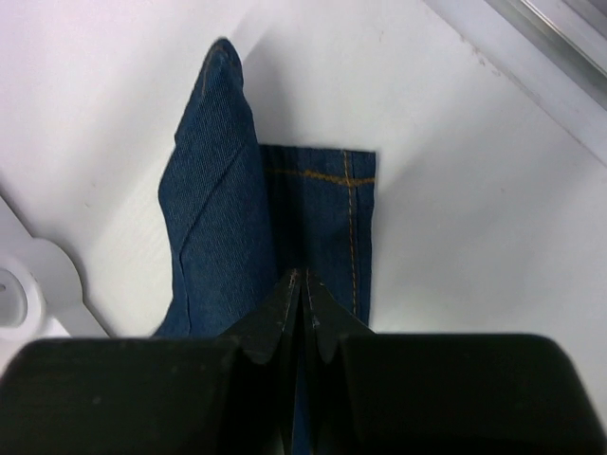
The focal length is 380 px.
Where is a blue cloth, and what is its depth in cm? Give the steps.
Location: (253, 210)
Endpoints: (159, 187), (373, 191)
Span in pixels = sqrt((373 - 159)^2 + (191 - 187)^2) = 214 px
Physical span: about 9.6 cm
Depth = focal length * physical span / span in pixels = 380 * 9.6 / 214 = 17.0 cm
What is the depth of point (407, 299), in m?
0.178
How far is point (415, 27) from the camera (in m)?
0.165
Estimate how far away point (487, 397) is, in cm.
3.0
